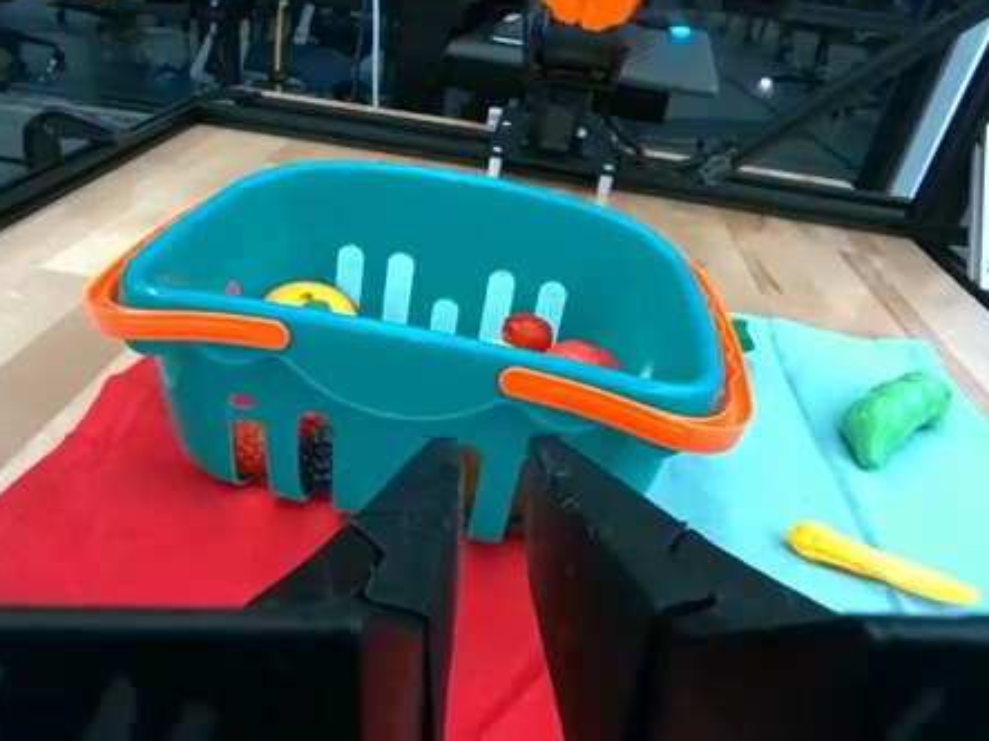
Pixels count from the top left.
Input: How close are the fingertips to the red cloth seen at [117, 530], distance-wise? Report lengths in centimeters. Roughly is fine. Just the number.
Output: 21
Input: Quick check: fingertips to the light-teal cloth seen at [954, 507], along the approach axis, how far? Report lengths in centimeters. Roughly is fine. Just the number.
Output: 20
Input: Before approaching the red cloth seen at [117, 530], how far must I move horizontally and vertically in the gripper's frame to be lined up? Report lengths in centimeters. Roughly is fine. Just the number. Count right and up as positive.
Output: [-13, -10]
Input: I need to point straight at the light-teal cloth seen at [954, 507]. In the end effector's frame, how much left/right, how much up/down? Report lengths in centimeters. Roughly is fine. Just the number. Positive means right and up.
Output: [24, -13]
